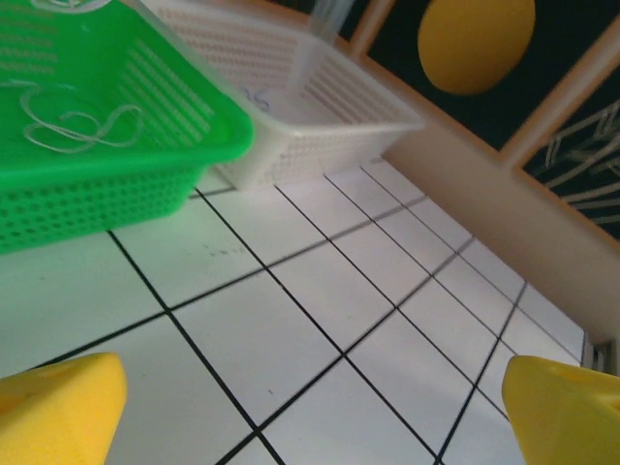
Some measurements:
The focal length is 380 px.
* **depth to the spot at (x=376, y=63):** 0.715 m
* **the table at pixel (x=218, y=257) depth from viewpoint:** 0.324 m
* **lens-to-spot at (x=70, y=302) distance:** 0.238 m
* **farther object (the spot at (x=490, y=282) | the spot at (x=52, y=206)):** the spot at (x=490, y=282)
